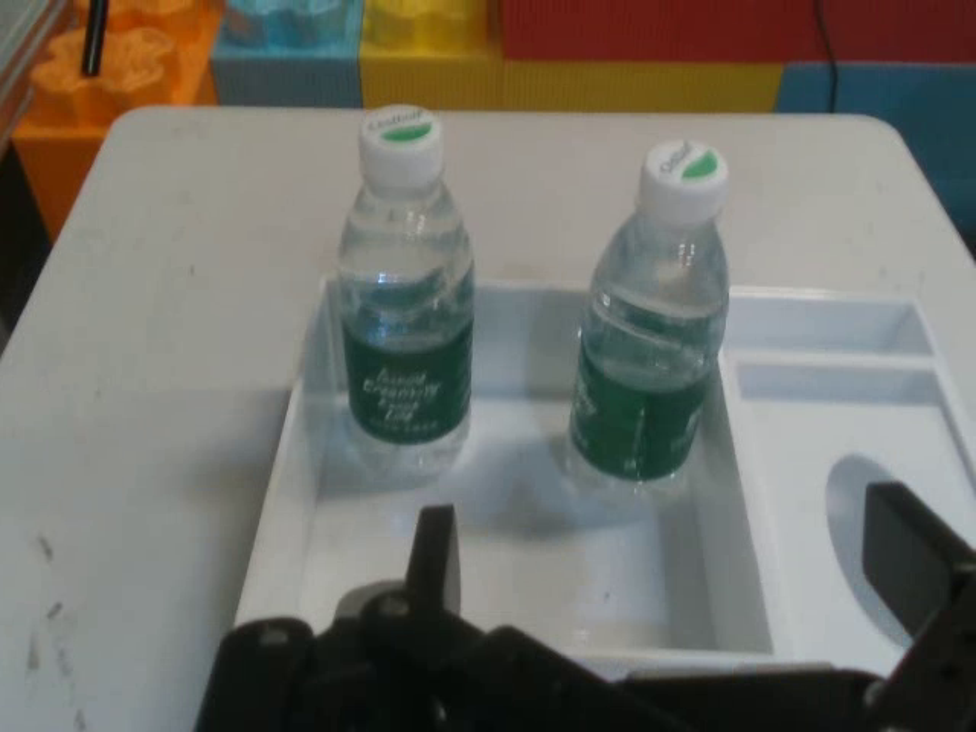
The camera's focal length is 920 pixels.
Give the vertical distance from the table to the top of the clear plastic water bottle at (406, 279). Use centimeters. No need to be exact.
19 centimeters
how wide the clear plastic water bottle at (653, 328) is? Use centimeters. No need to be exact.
6 centimeters
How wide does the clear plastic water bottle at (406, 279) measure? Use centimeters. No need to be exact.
6 centimeters
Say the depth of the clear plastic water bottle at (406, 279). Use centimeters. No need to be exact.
38 centimeters
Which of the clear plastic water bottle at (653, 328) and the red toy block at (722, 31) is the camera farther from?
the red toy block
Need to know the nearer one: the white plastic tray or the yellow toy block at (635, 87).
the white plastic tray
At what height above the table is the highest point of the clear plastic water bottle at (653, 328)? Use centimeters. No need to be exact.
19 centimeters
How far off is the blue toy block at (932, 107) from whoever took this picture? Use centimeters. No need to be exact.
103 centimeters
